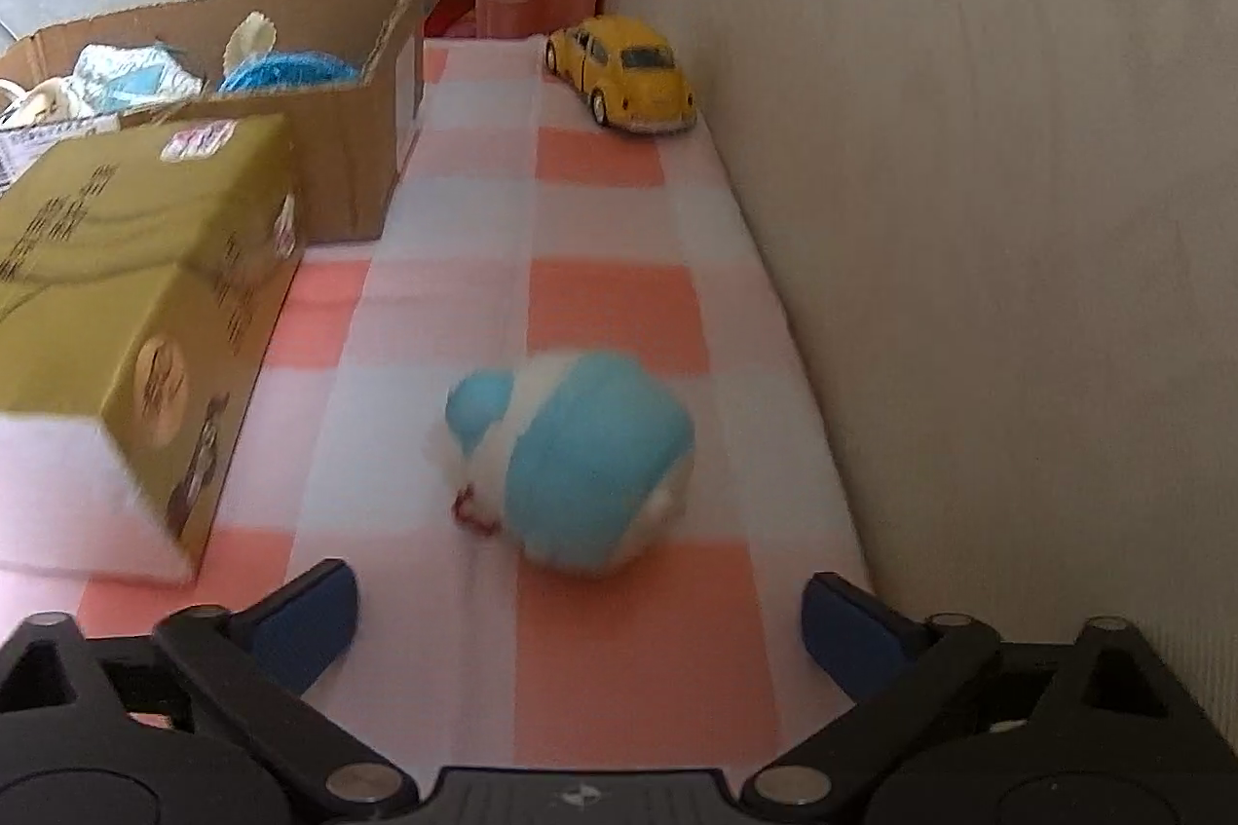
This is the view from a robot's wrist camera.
Against the yellow toy car, in depth from the camera, the box seen at (56, 402) is closer.
The way the yellow toy car must go, vertically in the frame, to land at the box seen at (56, 402) is down.
from the camera's view, the box seen at (56, 402) is, relative to the yellow toy car, on the left.
Along the image's vertical axis, the yellow toy car is displaced from the blue-and-white soft toy in this direction: up.
To reach the box seen at (56, 402), the blue-and-white soft toy would have to move horizontally in the image, toward the left.
